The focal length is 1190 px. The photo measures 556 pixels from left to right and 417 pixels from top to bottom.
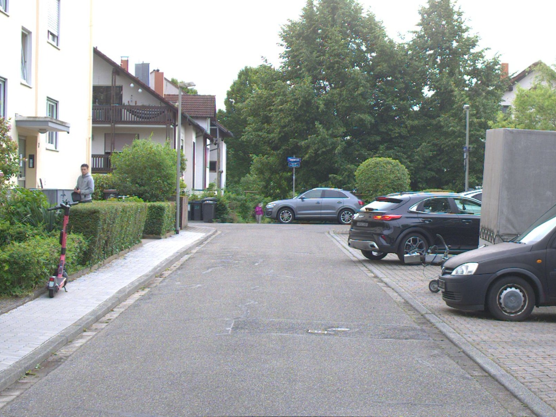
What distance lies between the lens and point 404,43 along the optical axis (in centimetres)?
5508

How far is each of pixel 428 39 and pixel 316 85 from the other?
6.34 meters

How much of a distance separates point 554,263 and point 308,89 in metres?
39.0

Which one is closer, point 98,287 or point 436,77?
point 98,287

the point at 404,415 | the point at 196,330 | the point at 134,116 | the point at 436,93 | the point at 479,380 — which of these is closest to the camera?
the point at 404,415

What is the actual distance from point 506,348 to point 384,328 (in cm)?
172

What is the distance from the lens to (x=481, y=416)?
26.5 feet

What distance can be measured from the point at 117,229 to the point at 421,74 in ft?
119

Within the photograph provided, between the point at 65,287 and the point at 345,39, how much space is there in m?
39.9

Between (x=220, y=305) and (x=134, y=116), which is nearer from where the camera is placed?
(x=220, y=305)

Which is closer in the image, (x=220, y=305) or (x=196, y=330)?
(x=196, y=330)

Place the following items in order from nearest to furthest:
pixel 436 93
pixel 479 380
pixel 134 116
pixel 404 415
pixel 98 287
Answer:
pixel 404 415 < pixel 479 380 < pixel 98 287 < pixel 436 93 < pixel 134 116

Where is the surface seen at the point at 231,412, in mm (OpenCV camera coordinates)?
(-310, 1349, 7920)

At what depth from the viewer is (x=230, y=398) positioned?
8457 millimetres

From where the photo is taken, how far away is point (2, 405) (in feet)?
27.9

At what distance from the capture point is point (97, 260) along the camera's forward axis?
19.7 metres

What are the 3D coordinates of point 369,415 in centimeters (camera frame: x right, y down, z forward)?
(62, 138, 799)

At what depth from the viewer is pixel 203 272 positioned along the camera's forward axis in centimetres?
2113

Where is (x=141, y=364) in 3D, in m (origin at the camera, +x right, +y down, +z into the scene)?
(-1.18, 1.35, 10.37)

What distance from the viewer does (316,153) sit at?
53.6m

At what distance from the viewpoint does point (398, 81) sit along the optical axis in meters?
55.7

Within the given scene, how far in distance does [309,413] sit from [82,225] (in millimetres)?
12278

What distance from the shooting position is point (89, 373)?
9.92 meters
